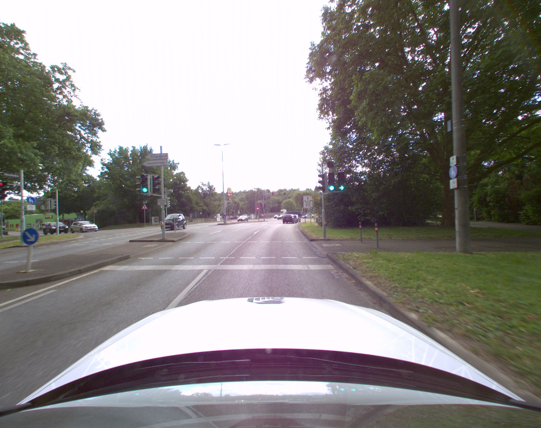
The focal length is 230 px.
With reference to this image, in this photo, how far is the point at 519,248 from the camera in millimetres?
8544

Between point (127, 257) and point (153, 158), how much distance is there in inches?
236

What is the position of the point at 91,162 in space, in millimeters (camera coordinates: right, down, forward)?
(-22113, -6284, 26967)

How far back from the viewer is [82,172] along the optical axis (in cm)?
2638

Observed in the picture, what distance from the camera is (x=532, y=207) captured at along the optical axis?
1883cm

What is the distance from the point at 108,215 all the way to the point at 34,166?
32.1m

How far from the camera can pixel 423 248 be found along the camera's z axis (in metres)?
8.70

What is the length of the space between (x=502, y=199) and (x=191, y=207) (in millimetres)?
47728

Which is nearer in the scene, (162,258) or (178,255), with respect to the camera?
(162,258)

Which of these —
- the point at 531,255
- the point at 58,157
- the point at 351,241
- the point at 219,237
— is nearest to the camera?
the point at 531,255

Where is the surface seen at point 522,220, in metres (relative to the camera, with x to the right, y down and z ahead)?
(21.53, 0.55, 20.09)

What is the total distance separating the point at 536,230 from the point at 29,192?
138 feet

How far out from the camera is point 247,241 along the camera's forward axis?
11.8m

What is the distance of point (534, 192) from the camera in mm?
17333

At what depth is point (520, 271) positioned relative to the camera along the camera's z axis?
4787mm

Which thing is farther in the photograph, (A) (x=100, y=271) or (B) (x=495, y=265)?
(A) (x=100, y=271)

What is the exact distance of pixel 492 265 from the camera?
17.6ft

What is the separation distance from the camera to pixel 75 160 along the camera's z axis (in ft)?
72.7

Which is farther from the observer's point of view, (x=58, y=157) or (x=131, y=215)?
(x=131, y=215)

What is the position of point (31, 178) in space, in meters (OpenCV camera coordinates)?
(-24.32, -3.57, 22.06)

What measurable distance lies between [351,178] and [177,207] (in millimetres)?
37900

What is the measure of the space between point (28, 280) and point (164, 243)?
625 cm

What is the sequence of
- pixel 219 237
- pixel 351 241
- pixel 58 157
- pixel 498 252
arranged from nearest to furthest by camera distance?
pixel 498 252
pixel 351 241
pixel 219 237
pixel 58 157
